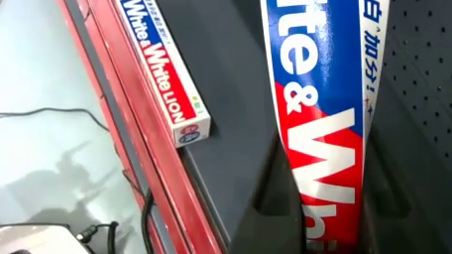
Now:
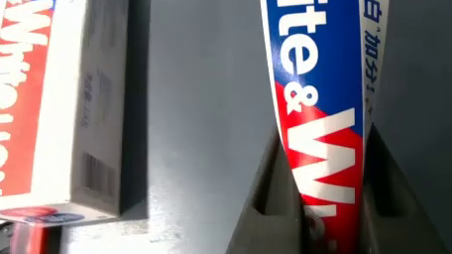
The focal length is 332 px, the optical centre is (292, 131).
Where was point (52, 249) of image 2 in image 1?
[187, 160]
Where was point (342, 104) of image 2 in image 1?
moved
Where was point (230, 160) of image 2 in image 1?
[252, 105]
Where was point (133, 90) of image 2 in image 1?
hidden
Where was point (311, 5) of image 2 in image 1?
moved
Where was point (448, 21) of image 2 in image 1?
hidden
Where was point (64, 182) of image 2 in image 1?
[208, 114]
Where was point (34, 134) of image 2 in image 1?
[187, 99]
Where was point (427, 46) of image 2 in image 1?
hidden
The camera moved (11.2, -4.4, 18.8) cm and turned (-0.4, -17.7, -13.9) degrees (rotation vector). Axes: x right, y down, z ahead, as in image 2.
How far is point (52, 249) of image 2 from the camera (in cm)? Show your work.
In image 1: (187, 160)
Lens distortion: small
Corrected for the turn = (187, 160) rotated by (0.4, 17.7, 13.9) degrees = (289, 144)
Disparity in x = 289 − 52 = 237 px
Pixels from centre = 289 − 292 = -3 px
Depth = (focal length × move right − pixels from centre × move ahead) / disparity = (332 × 11.2 − (-3) × 18.8) / 237 = (3718.4 − (-56.4)) / 237 = 3774.8 / 237 = 15.9 cm
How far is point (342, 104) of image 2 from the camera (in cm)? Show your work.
In image 1: it moved, so can't triangulate
Estimated depth ≈ 7.6 cm
